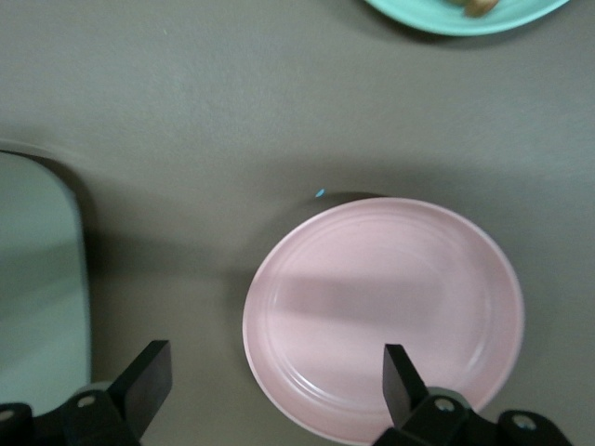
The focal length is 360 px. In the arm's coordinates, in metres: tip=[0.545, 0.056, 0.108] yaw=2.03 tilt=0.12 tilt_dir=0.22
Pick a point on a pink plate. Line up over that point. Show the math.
Pink plate: at (375, 273)
Going straight down, the gripper lands at: (290, 281)
Offset right in the picture ≈ 0.063 m
Offset up in the picture ≈ 0.003 m
Picture right, in the arm's axes = (cos(yaw), sin(yaw)) = (cos(2.03), sin(2.03)) = (-0.443, 0.896)
Picture up, in the arm's axes = (-sin(yaw), cos(yaw)) = (-0.896, -0.443)
Move = offset right × picture right + offset up × picture up = 0.063 × (-0.443, 0.896) + 0.003 × (-0.896, -0.443) = (-0.031, 0.055) m
Target = tip + move = (0.545, 0.056) + (-0.031, 0.055) = (0.514, 0.111) m
Distance to move = √((-0.031)² + 0.055²) = 0.063 m
Lined up before the move (within 0.02 m)? 0.063 ≥ 0.02, so no
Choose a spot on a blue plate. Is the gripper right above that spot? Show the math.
Blue plate: at (434, 16)
Going straight down, the gripper lands at: (290, 281)
Offset right in the picture ≈ 0.094 m
Offset up in the picture ≈ 0.174 m
Picture right, in the arm's axes = (cos(yaw), sin(yaw)) = (cos(2.03), sin(2.03)) = (-0.443, 0.896)
Picture up, in the arm's axes = (-sin(yaw), cos(yaw)) = (-0.896, -0.443)
Move = offset right × picture right + offset up × picture up = 0.094 × (-0.443, 0.896) + 0.174 × (-0.896, -0.443) = (-0.198, 0.007) m
Target = tip + move = (0.545, 0.056) + (-0.198, 0.007) = (0.347, 0.063) m
Distance to move = √((-0.198)² + 0.007²) = 0.198 m
Lined up (within 0.02 m)? 0.198 ≥ 0.02, so no
